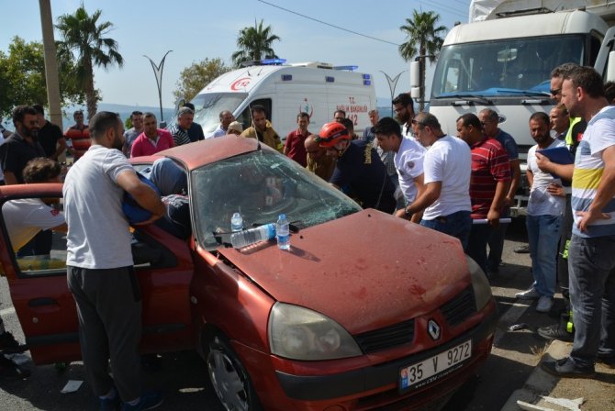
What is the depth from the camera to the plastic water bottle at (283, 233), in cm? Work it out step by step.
Edge pixels: (282, 213), (282, 249)
True span across the view ≈ 21.5 cm
Span in the image = 249 − 213 = 36 px
Focal length ≈ 510 px
Distance from the camera = focal length × true span / span in the image = 510 × 21.5 / 36 = 304.6 cm
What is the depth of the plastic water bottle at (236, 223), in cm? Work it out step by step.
Edge pixels: (235, 212), (237, 231)
True span across the view ≈ 12.1 cm
Span in the image = √((237 − 235)² + (231 − 212)²) = 19 px
Distance from the camera = focal length × true span / span in the image = 510 × 12.1 / 19 = 324.8 cm
